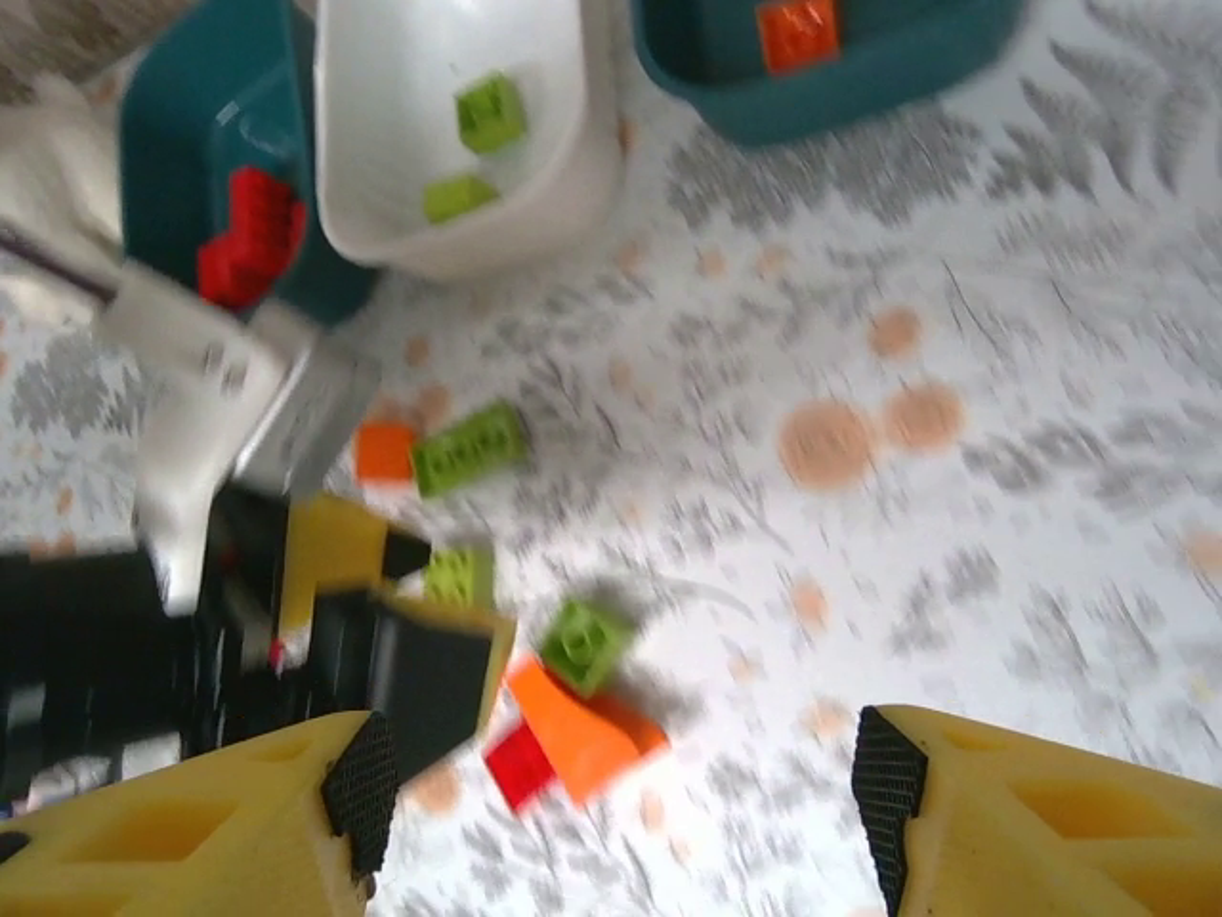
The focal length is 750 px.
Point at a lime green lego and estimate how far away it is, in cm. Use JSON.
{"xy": [489, 106], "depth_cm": 40.5}
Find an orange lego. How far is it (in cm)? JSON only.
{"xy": [799, 37], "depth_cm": 33.1}
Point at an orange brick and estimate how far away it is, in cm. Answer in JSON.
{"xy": [384, 444], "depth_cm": 40.4}
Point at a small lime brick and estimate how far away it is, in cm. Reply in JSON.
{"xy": [455, 195], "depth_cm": 39.4}
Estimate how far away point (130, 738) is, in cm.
18.5
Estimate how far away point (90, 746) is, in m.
0.179
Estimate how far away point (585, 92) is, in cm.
32.7
